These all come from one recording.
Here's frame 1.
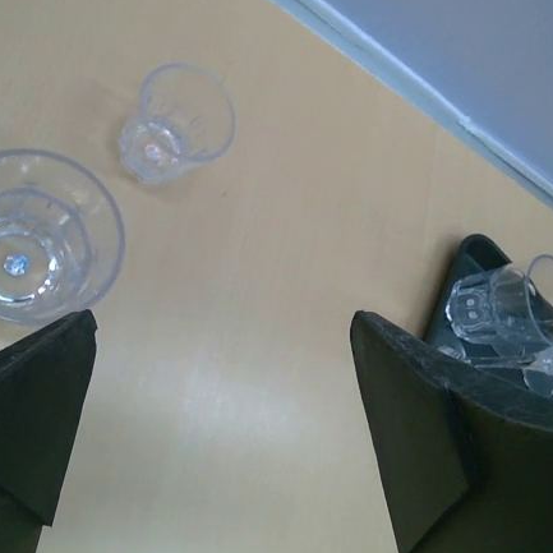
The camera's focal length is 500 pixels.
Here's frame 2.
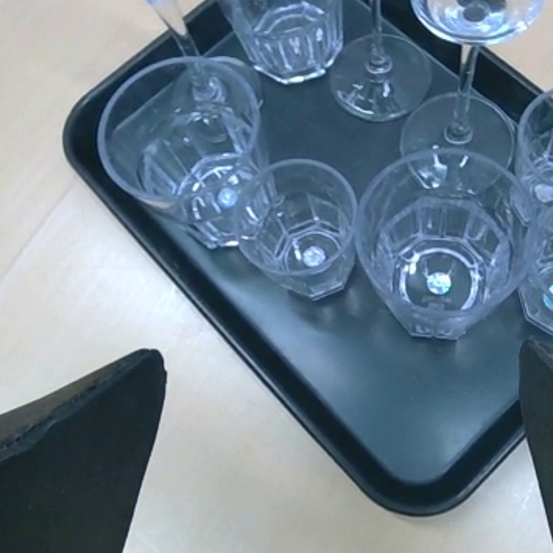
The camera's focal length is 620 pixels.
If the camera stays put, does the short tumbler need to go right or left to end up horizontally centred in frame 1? right
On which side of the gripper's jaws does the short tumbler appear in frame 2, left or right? right
